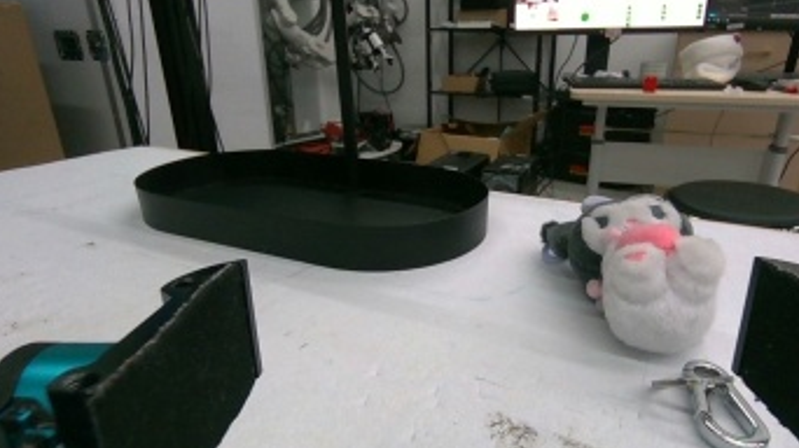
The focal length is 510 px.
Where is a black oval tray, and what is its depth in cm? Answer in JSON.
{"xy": [363, 199], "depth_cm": 44.3}
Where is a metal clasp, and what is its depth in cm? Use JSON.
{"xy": [709, 381], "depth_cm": 20.3}
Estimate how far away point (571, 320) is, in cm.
26.1
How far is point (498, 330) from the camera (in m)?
0.25
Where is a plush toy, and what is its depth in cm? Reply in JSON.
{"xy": [645, 264], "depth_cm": 21.0}
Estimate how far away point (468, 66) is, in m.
3.45
